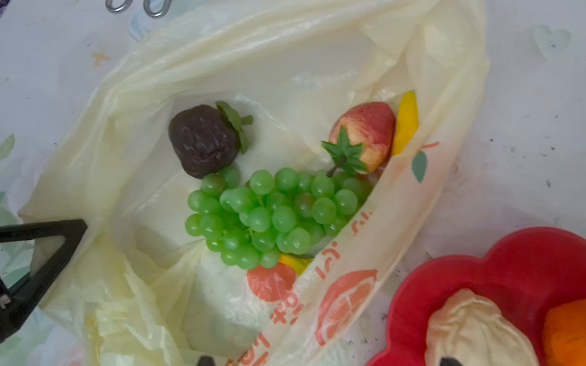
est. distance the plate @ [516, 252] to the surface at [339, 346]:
15.4 cm
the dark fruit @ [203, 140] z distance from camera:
26.8 cm
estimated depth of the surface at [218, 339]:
27.5 cm
